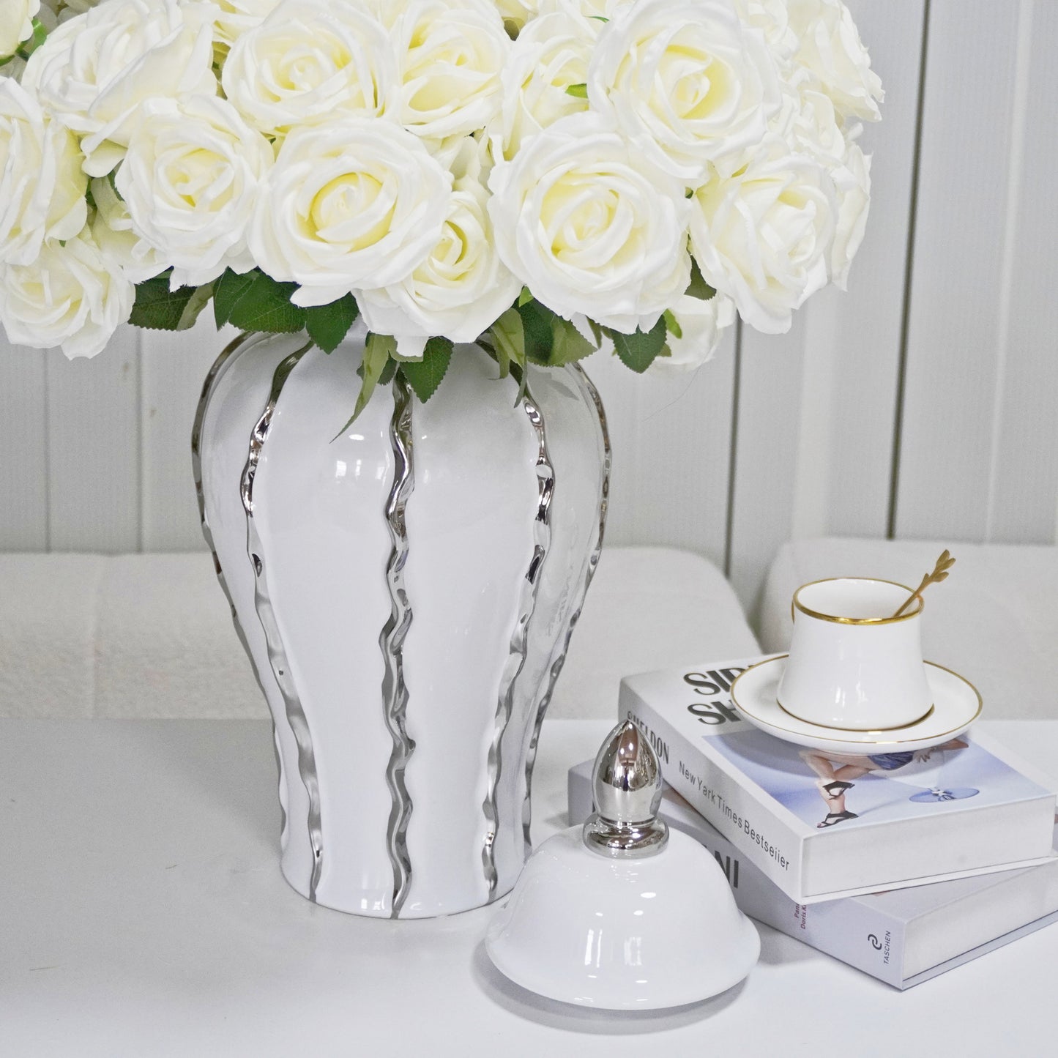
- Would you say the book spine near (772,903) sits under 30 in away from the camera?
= No
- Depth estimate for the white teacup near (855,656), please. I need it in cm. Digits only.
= 118.6
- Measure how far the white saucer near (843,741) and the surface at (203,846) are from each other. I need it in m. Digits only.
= 0.402
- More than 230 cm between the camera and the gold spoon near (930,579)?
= No
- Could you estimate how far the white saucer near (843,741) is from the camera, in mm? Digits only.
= 1173
